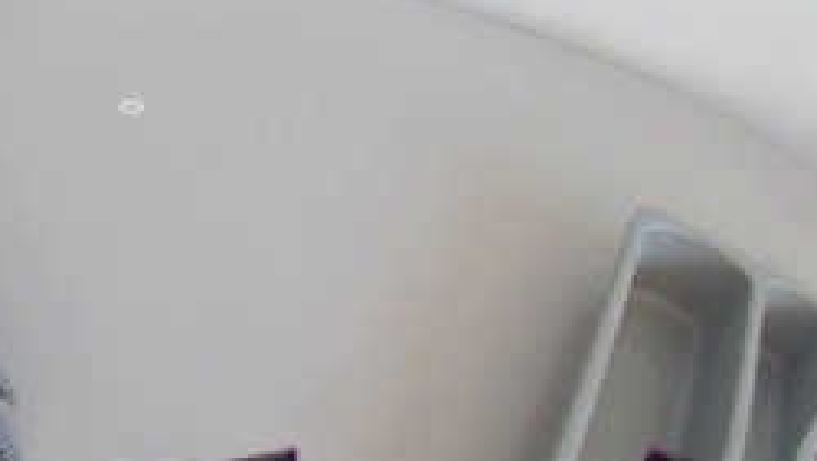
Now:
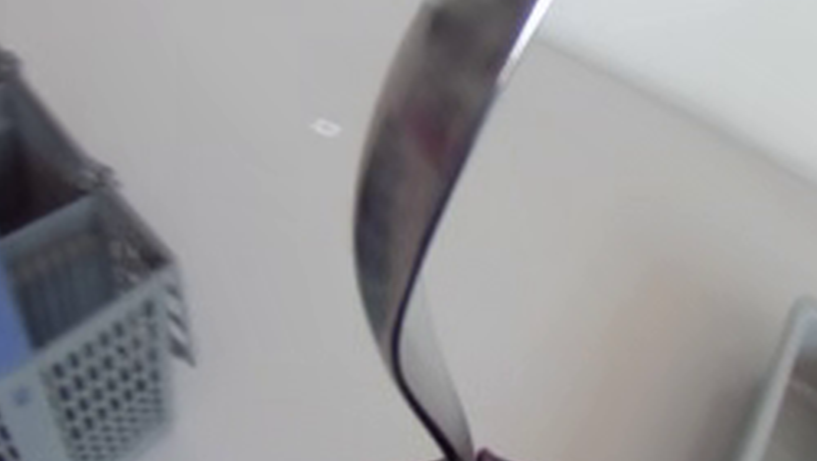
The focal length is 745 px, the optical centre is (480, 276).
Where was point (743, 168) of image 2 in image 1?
[584, 76]
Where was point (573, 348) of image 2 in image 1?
[407, 300]
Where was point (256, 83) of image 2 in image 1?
[67, 76]
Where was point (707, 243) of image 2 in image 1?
[546, 163]
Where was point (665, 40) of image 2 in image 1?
out of view
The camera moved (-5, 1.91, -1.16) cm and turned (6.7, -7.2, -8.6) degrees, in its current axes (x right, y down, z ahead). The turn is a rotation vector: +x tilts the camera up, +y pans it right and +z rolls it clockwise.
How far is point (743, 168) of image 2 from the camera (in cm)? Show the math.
Same point in image 1: (584, 76)
Lens distortion: too large to triangulate
Estimated depth ≈ 65.1 cm
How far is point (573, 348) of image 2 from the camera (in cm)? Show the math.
Same point in image 1: (407, 300)
Lens distortion: small
With the camera's turn undone = (407, 300) rotated by (-6.7, 7.2, 8.6) degrees = (491, 383)
Shift in x = 491 − 573 = -82 px
Pixels from centre = 491 − 480 = 11 px
Depth = (focal length × move right − pixels from centre × move ahead) / shift = (745 × (-5) − 11 × (-1.16)) / (-82) = (-3725 − (-12.76)) / (-82) = -3712.24 / (-82) = 45.3 cm
